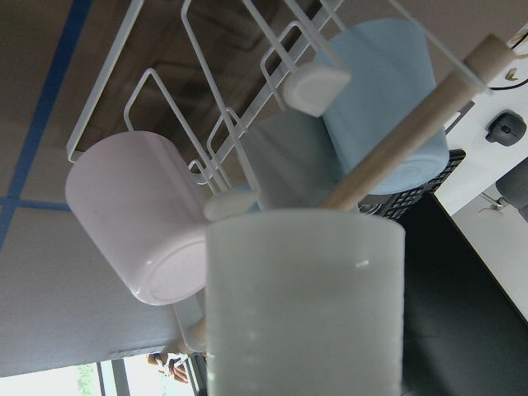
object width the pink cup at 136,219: 6.3 cm.
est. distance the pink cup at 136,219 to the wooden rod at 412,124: 13.6 cm.
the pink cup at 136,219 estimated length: 10.1 cm.
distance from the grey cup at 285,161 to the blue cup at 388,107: 6.8 cm.
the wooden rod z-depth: 15.8 cm.
